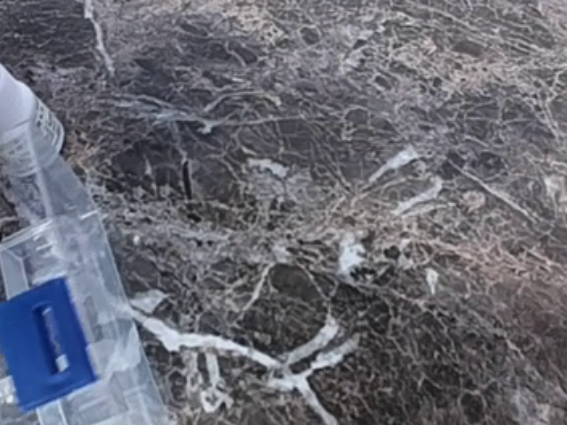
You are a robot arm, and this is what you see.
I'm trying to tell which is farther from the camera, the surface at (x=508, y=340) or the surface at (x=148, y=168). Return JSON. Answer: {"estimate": "surface at (x=148, y=168)"}
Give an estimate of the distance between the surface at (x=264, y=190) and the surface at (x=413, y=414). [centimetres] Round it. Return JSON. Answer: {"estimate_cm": 10}
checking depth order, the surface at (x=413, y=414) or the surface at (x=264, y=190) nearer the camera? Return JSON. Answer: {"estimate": "surface at (x=413, y=414)"}
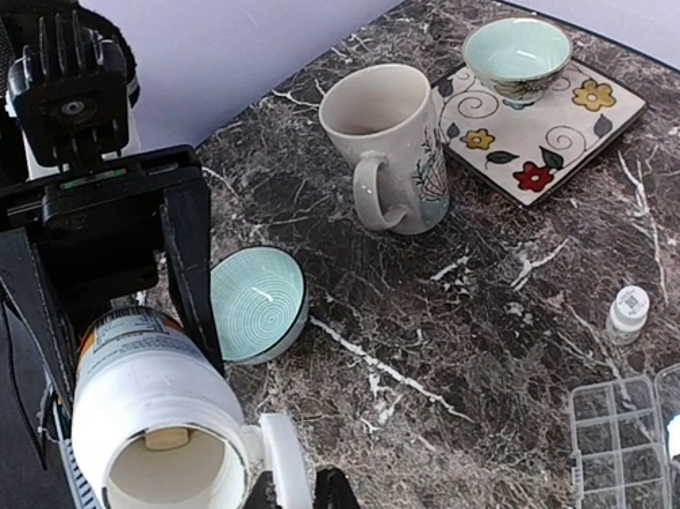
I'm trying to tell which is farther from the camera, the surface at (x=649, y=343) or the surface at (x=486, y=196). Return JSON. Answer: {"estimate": "surface at (x=486, y=196)"}
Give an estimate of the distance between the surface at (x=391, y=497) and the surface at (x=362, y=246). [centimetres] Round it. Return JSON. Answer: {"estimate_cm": 23}
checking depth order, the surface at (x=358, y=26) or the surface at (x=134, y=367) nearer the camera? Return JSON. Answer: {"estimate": "surface at (x=134, y=367)"}
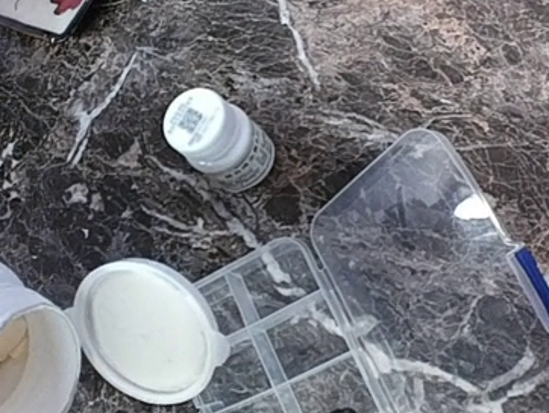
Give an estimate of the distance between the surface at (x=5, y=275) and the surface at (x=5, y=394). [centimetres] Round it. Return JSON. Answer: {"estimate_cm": 3}
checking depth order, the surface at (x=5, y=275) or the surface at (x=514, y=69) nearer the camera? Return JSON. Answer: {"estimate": "surface at (x=5, y=275)"}
